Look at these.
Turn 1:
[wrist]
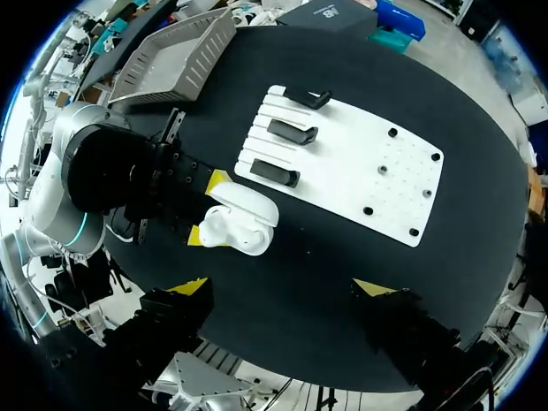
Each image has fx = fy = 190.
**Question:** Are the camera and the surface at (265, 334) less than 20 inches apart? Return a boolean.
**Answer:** True

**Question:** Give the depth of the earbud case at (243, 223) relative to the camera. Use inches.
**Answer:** 4.8

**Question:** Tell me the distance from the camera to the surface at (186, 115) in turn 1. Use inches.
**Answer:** 12.3

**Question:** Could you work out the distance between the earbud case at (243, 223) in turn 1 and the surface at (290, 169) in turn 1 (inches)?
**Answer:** 6.0

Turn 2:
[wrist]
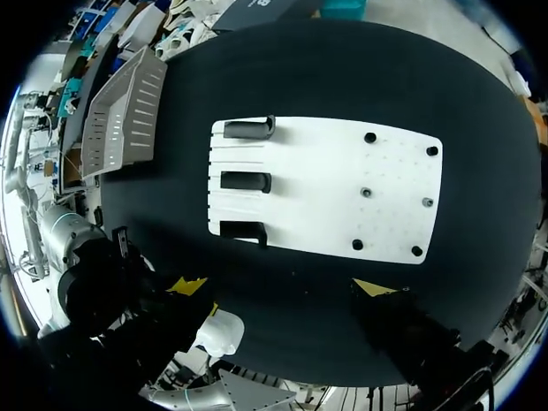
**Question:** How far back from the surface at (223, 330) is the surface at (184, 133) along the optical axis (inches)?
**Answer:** 6.4

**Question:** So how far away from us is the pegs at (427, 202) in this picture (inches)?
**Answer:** 6.2

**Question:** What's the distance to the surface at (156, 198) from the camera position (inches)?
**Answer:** 11.8

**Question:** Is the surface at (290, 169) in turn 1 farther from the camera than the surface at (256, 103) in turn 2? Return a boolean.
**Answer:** True

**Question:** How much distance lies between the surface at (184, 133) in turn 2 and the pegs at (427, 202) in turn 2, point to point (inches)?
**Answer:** 13.9

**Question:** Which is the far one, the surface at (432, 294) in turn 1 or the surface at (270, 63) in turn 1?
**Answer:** surface at (270, 63) in turn 1

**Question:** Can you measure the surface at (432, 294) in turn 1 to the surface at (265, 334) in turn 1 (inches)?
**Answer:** 12.2

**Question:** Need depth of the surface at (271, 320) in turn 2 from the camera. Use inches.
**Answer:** 10.4

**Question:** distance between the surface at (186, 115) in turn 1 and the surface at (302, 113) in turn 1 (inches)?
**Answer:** 9.0

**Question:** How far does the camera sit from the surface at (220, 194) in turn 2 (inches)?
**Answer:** 9.6

